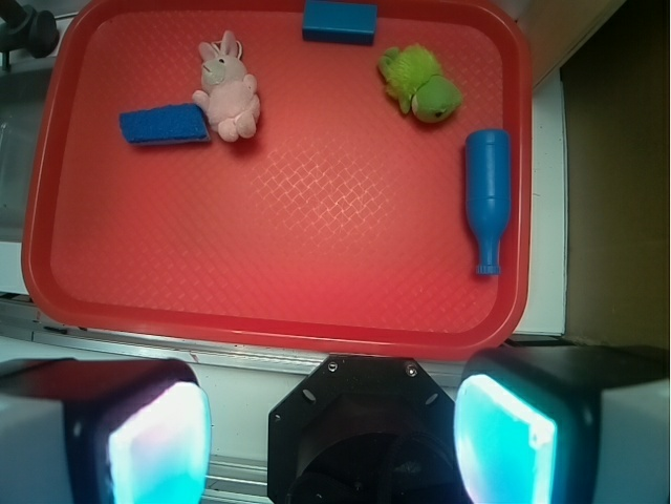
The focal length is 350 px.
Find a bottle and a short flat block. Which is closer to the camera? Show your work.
Bottle: at (486, 194), depth ≈ 25.2 cm
Short flat block: at (339, 22), depth ≈ 28.2 cm
Comparison: 25.2 < 28.2
Closer to the camera: bottle
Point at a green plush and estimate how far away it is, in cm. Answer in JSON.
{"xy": [419, 90], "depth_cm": 26.4}
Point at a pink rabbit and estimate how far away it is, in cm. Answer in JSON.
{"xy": [228, 90], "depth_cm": 26.5}
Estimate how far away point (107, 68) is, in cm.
29.8
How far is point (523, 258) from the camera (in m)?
0.256
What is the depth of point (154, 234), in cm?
28.6
